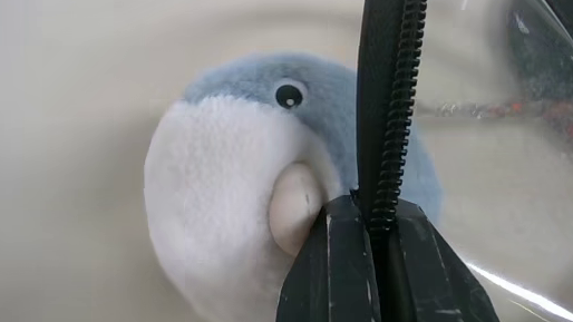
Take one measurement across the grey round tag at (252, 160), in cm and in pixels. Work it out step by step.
Actual size ≈ 6.4 cm
Endpoints: (181, 293), (310, 55)
Size in pixels = √((310 − 181)² + (293 − 55)²) = 271 px
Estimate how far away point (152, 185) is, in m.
0.10
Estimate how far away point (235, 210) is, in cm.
9.3
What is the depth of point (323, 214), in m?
0.08
